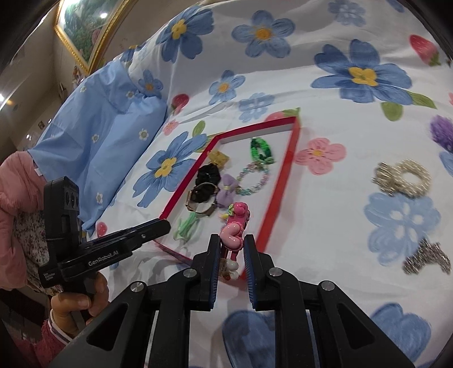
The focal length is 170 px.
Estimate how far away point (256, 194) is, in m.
0.257
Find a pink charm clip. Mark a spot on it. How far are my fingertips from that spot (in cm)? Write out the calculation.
Where the fingertips would meet: pixel (231, 242), depth: about 12.9 cm
Pink charm clip: pixel (230, 235), depth: about 12.7 cm
Forward = object depth - fingertip depth = 12.7 - 12.9 = -0.2 cm
Right of the fingertips: about -0.1 cm
Down from the fingertips: about -0.6 cm
Total distance = sqrt(forward^2 + right^2 + down^2) = sqrt((-0.2)^2 + (-0.1)^2 + (-0.6)^2) = 0.6 cm
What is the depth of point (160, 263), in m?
0.224
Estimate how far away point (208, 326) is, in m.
0.136
